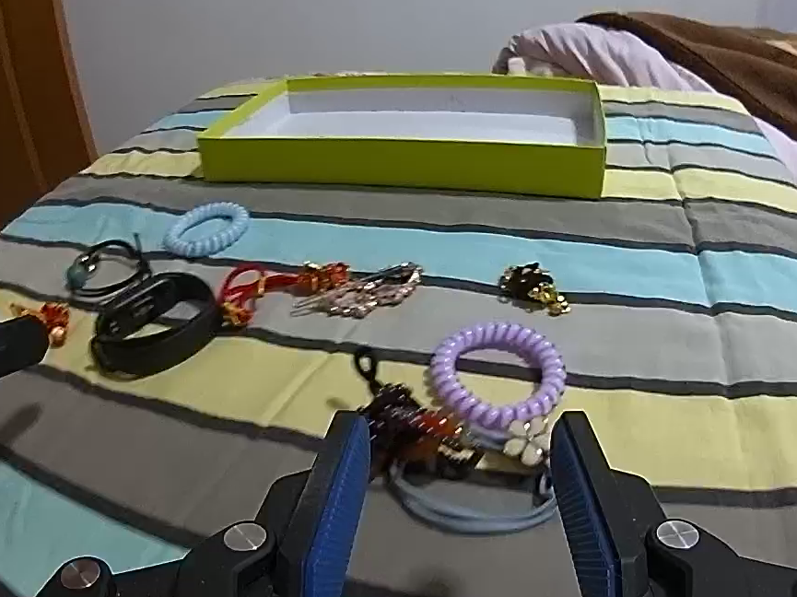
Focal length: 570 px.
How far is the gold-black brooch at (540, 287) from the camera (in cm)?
26.0
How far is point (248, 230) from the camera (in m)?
0.318
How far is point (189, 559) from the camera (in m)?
0.070
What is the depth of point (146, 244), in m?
0.311
